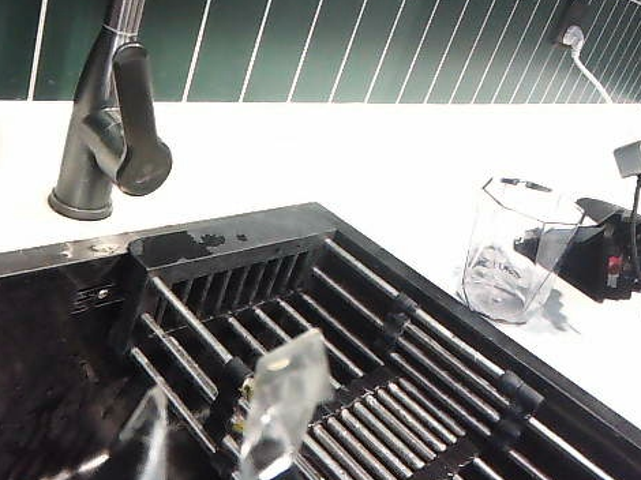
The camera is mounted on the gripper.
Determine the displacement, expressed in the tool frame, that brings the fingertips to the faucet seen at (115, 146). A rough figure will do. Left 0.09 m, down 0.10 m, forward 0.30 m.
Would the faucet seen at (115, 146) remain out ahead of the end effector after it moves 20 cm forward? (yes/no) Yes.
